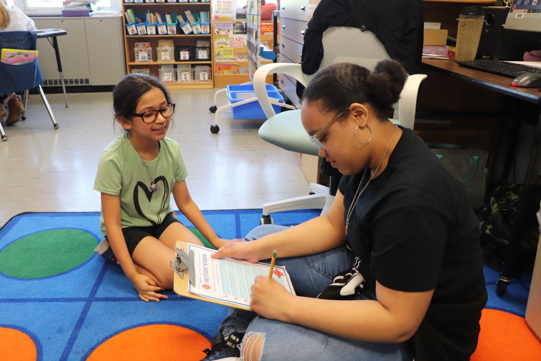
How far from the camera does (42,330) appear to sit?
1.25 metres

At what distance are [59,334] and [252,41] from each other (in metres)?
3.01

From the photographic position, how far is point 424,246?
74 centimetres

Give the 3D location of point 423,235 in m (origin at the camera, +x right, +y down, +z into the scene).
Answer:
(0.26, 0.09, 0.74)

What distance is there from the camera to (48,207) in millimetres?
2047

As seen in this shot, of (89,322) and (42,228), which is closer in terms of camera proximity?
(89,322)

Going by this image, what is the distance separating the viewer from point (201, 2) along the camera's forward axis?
474cm

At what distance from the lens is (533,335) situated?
1.28 m

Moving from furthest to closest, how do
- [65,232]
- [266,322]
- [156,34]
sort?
[156,34], [65,232], [266,322]

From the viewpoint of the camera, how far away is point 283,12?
3.54 metres

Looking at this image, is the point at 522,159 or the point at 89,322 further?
the point at 522,159

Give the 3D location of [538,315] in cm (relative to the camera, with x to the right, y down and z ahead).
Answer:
(79, 40, 125)

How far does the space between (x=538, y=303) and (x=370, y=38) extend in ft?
3.69

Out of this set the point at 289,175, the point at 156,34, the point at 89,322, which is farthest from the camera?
the point at 156,34

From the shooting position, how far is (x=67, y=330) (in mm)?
1253

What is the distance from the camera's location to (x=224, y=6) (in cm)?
484

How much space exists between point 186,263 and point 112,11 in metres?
4.68

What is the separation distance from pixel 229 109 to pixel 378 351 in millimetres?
3531

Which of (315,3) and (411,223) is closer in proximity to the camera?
(411,223)

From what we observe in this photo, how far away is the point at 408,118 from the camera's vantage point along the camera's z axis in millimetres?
1457

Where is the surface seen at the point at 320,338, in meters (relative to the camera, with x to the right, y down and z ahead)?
(0.10, 0.32, 0.87)

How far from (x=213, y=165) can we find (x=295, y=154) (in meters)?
0.58

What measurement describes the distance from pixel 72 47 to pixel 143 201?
12.9 ft
